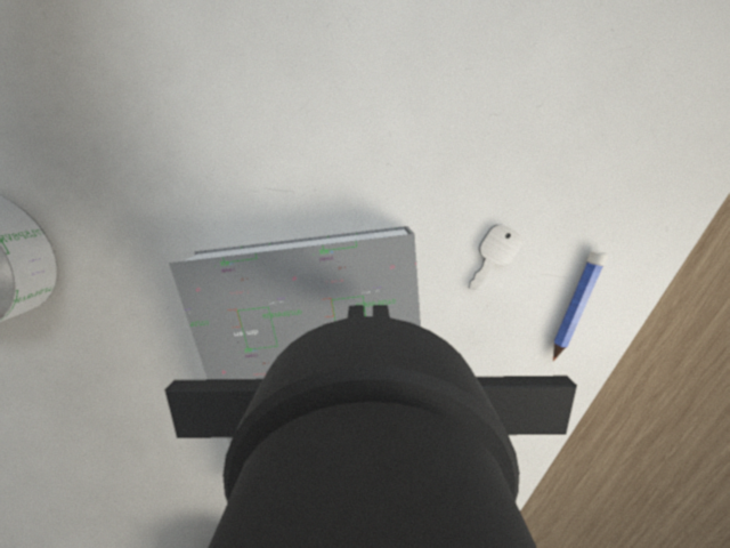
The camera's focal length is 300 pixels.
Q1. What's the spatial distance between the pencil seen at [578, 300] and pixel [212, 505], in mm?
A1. 353 millimeters

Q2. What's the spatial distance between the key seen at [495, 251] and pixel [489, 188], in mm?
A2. 41 millimeters

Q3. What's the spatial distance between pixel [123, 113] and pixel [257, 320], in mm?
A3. 144 millimeters

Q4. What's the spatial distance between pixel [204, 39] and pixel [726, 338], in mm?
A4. 1610 millimeters

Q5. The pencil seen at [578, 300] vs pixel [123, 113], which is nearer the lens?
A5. Pixel [123, 113]

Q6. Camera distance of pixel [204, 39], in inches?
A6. 6.5 inches

